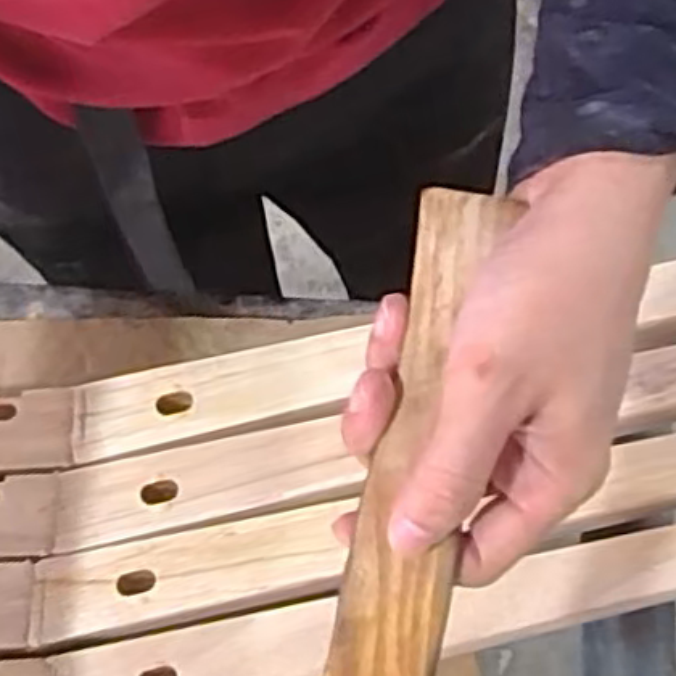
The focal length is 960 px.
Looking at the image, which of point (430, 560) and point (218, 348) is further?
point (218, 348)

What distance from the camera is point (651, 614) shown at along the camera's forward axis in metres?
0.533

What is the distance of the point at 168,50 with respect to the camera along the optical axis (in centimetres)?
37.5

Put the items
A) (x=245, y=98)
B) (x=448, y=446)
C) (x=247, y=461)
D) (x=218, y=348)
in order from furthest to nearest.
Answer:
(x=218, y=348) → (x=247, y=461) → (x=245, y=98) → (x=448, y=446)

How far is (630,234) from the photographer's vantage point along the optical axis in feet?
0.893

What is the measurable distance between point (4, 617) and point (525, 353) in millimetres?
344

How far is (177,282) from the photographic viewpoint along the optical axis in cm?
50.9

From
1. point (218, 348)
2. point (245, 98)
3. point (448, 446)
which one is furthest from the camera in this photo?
point (218, 348)

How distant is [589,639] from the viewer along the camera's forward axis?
537 millimetres

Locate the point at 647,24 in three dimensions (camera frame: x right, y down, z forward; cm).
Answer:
(8.7, -8.7, 28.2)

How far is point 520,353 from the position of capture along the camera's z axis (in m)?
0.262

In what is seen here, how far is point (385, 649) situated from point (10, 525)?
0.281 meters

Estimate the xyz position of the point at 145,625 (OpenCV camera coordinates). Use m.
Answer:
(-0.098, 0.147, 0.481)

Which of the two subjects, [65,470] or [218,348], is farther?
[218,348]

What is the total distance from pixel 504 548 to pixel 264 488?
0.750 ft

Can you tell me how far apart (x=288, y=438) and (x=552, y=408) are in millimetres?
257

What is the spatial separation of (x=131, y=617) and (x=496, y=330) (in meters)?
0.296

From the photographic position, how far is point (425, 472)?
0.896 ft

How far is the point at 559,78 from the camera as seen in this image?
30.2 cm

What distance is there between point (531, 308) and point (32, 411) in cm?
34.2

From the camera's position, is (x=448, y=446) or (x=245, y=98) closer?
(x=448, y=446)

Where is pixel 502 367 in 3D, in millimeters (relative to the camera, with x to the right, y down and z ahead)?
(45, 9, 262)

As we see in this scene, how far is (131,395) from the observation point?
1.706 ft
